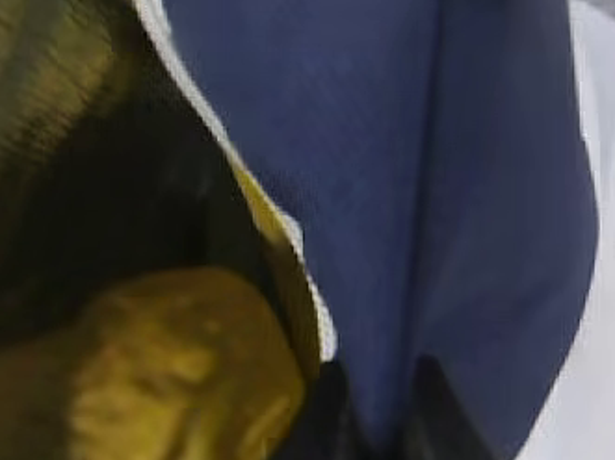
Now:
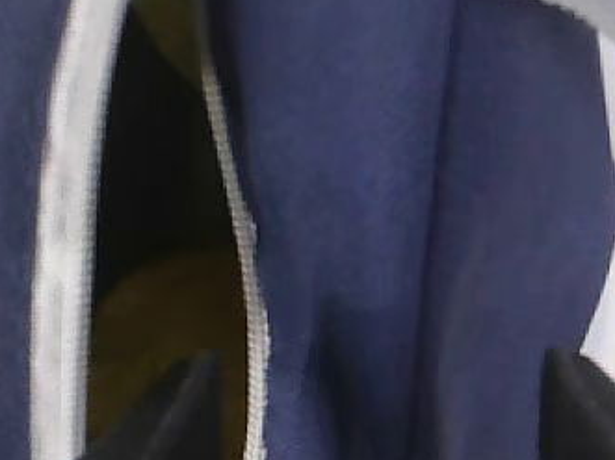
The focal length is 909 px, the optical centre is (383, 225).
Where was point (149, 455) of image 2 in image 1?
on the gripper
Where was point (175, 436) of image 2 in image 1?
on the gripper
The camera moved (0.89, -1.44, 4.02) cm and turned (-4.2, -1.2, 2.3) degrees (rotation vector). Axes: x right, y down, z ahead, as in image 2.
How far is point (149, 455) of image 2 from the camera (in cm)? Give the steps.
In image 1: it moves with the camera, so can't triangulate
Estimated depth ≈ 9.1 cm
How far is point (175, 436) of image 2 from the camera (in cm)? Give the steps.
In image 1: it moves with the camera, so can't triangulate
Estimated depth ≈ 9.6 cm
